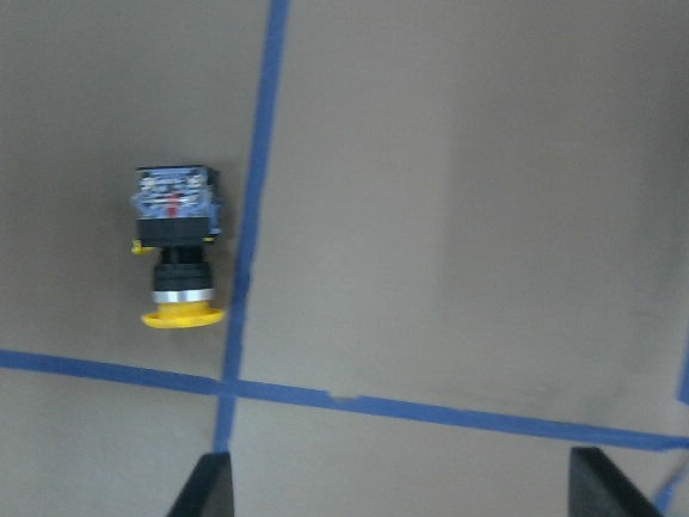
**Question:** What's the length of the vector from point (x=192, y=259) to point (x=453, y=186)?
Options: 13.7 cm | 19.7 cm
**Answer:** 13.7 cm

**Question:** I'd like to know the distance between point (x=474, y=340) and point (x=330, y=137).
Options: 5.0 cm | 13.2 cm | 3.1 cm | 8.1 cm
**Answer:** 13.2 cm

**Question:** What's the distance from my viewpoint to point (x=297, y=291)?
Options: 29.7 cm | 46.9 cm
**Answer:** 29.7 cm

